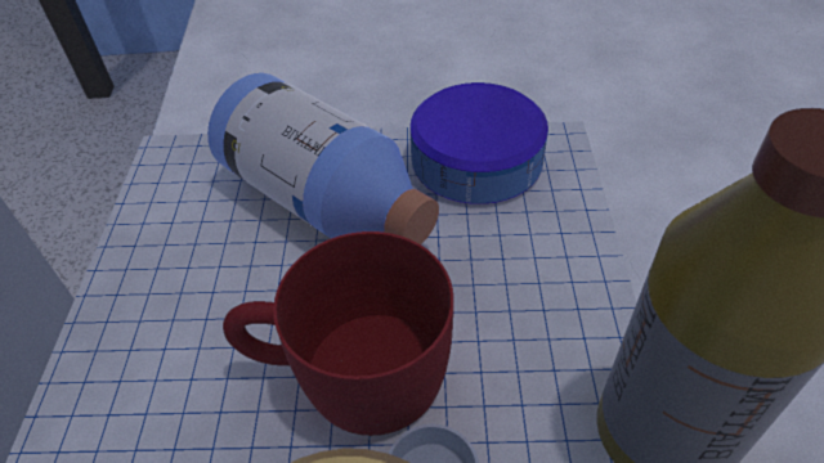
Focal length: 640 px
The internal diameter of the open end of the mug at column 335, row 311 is 74 mm.
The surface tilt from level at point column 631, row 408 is 90°.
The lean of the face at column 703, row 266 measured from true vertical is 27°.
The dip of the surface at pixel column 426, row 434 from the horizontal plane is 86°.
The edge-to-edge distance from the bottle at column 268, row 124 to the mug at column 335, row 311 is 21 mm.
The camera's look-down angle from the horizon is 48°.
